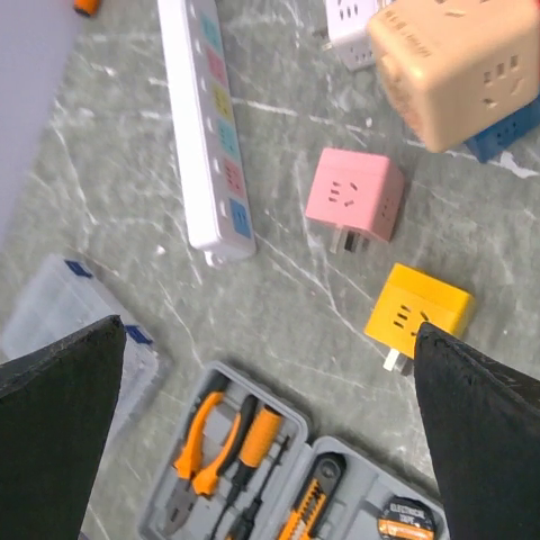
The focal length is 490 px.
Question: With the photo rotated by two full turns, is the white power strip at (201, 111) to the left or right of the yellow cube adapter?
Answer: Left

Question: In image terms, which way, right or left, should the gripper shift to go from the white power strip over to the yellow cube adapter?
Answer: Right

